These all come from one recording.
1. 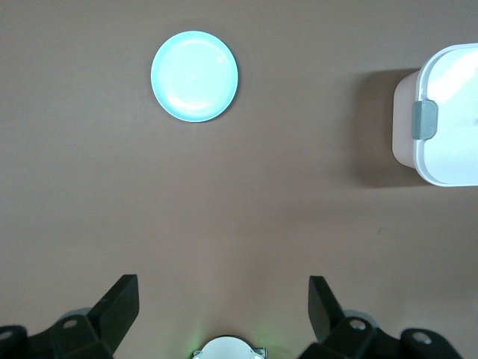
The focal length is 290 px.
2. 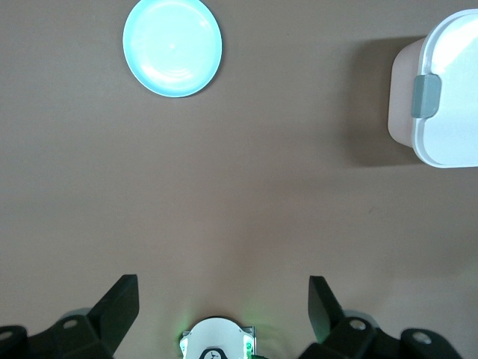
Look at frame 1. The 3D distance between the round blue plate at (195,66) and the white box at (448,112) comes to 19 in.
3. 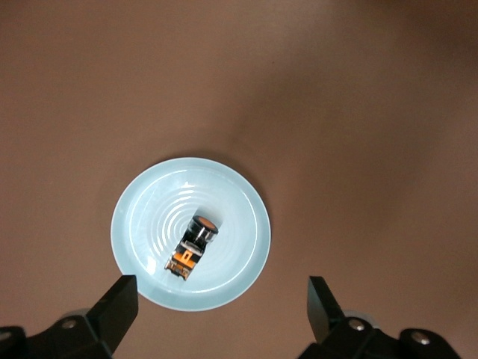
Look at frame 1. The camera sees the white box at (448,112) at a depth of 19 in.
